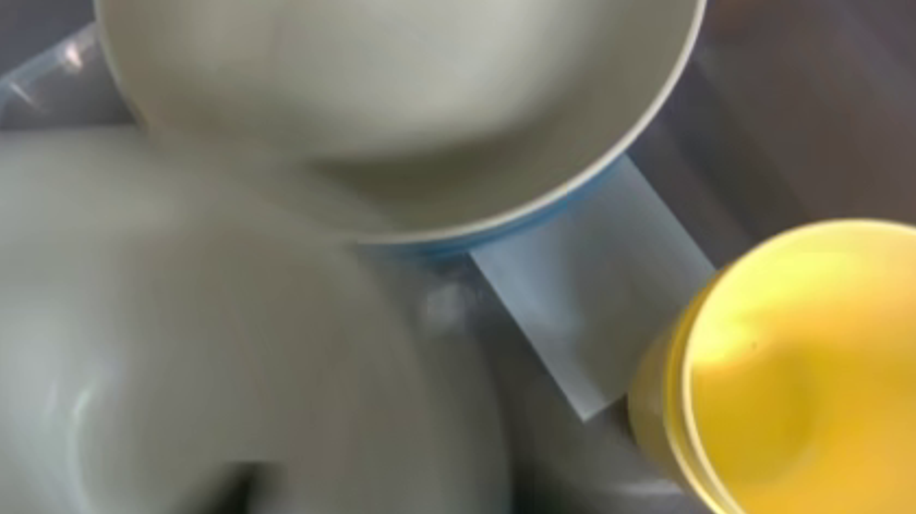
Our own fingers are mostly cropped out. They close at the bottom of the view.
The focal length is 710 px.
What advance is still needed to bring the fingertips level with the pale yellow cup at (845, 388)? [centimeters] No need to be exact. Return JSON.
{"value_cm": 9}
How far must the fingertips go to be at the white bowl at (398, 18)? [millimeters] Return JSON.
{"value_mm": 204}
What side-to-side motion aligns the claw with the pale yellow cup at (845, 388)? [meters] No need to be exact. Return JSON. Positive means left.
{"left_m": -0.14}
